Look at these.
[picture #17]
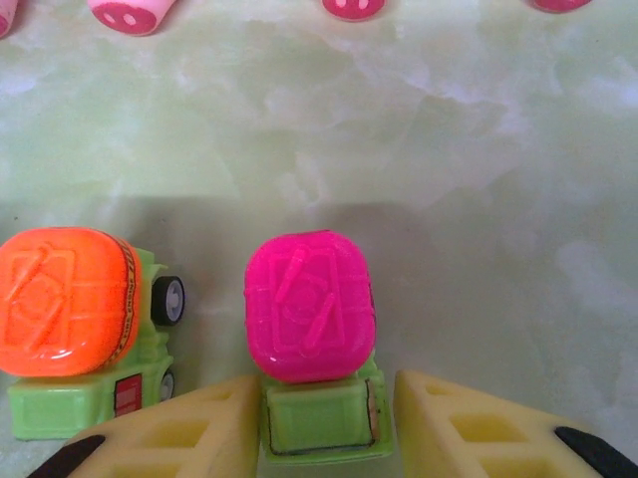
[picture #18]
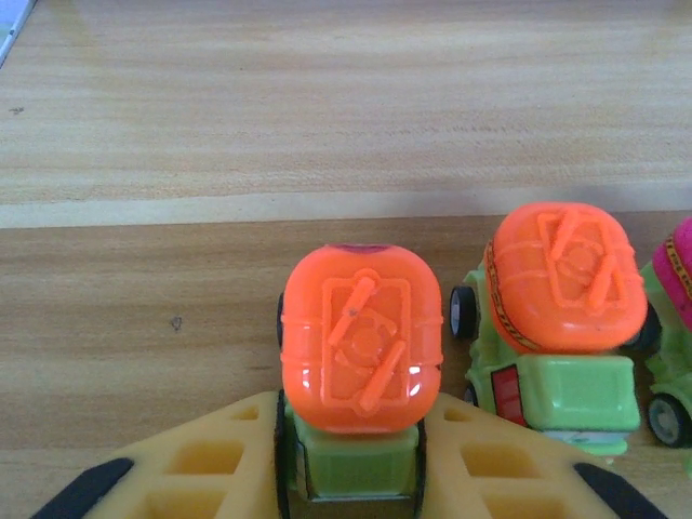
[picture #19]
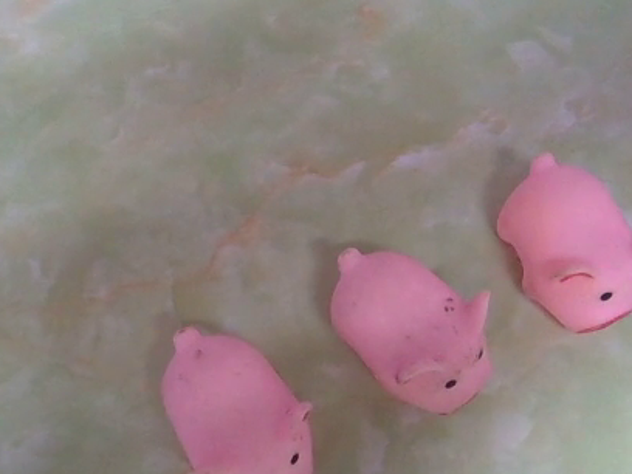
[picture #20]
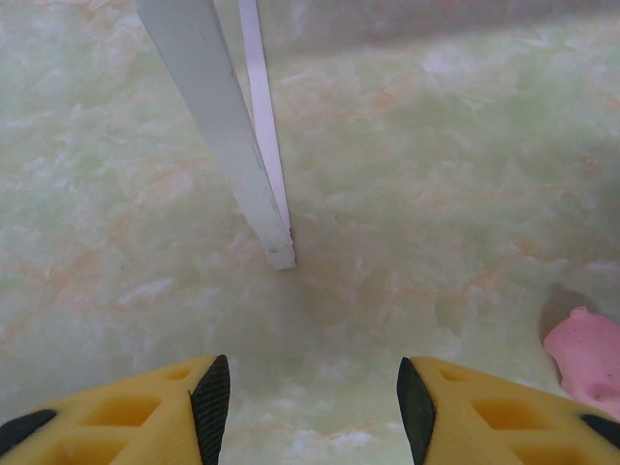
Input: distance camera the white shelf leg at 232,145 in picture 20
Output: 0.093 m.
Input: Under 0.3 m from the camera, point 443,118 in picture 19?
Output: Yes.
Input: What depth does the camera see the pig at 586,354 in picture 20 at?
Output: 0.157 m.
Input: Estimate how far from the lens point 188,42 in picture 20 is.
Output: 0.064 m.
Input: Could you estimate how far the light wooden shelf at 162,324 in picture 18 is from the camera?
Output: 0.110 m.
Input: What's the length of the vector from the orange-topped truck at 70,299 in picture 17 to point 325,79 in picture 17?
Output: 0.089 m.
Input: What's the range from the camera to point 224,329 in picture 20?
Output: 0.190 m.
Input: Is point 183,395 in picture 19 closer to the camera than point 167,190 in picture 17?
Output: No.
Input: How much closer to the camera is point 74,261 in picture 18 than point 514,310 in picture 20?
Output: 0.068 m.
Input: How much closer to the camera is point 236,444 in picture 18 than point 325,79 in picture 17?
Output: 0.047 m.
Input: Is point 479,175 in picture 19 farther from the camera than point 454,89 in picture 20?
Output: No.
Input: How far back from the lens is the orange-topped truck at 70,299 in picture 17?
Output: 0.072 m.
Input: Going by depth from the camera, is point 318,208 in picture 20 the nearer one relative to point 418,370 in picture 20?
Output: No.
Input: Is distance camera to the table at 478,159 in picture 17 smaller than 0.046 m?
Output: No.
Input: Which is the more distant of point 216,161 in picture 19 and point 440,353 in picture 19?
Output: Point 216,161 in picture 19.
